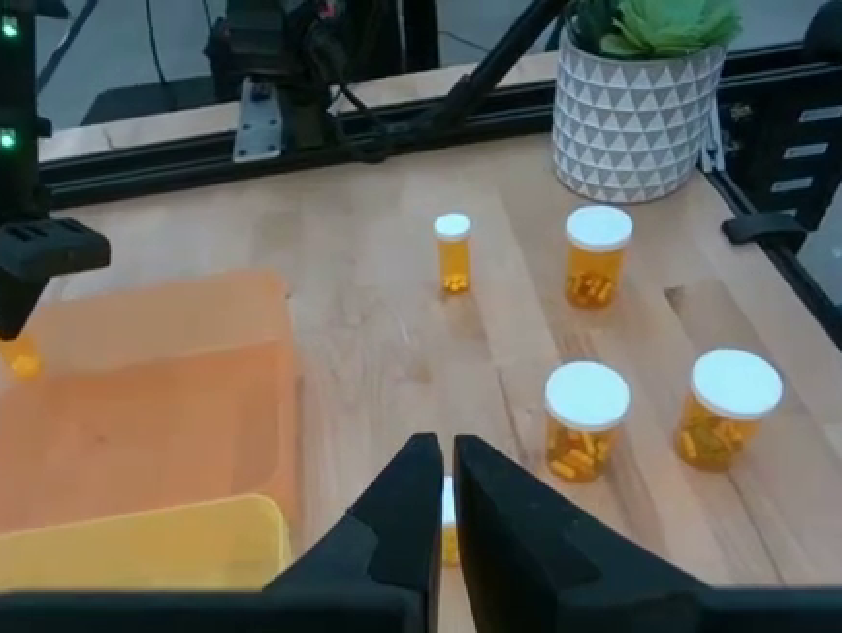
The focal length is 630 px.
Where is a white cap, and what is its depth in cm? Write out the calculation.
Pixel: (586, 387)
Opposite edges: (546, 396), (629, 396)
Size in the image = 629 - 546 = 83 px
Real size ~ 4.4 cm
Depth = focal length * real size / size in the image = 630 * 4.4 / 83 = 33.4 cm
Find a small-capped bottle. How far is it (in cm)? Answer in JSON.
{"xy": [22, 358], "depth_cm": 47.3}
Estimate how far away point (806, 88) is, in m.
0.627
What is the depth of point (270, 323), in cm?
47.5
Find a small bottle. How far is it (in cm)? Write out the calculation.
Pixel: (453, 224)
Opposite edges: (453, 214), (453, 294)
Size in the image = 294 - 214 = 80 px
Real size ~ 6.4 cm
Depth = focal length * real size / size in the image = 630 * 6.4 / 80 = 50.4 cm
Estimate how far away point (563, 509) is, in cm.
7.6
